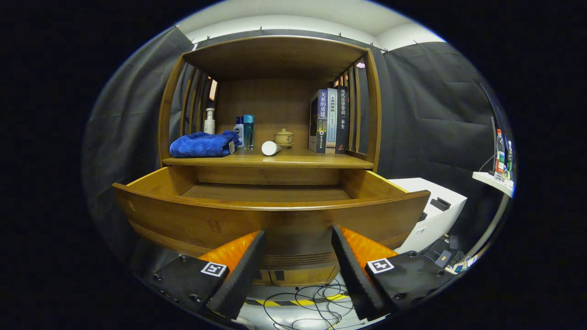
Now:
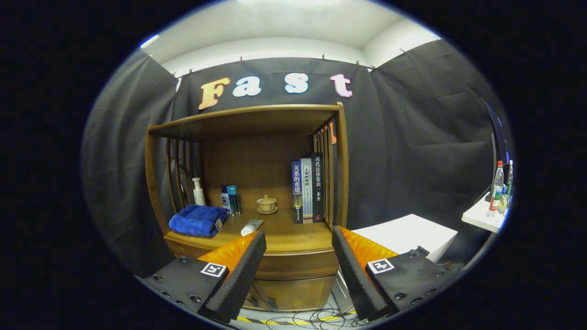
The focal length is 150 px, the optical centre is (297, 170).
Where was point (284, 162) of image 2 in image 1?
[304, 102]
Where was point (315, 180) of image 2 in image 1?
[340, 108]
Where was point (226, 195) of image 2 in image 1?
[241, 125]
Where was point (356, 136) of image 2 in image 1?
[366, 101]
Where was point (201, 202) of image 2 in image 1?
[210, 132]
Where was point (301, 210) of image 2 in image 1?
[325, 137]
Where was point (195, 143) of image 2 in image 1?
[215, 80]
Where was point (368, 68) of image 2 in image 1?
[381, 50]
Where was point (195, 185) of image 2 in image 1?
[207, 115]
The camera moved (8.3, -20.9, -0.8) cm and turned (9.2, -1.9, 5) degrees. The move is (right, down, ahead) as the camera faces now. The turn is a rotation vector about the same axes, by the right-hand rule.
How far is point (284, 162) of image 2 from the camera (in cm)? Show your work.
In image 1: (304, 102)
Lens distortion: too large to triangulate
Estimated depth ≈ 67.0 cm
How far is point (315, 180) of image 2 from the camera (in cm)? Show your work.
In image 1: (340, 108)
Lens distortion: too large to triangulate
Estimated depth ≈ 48.3 cm
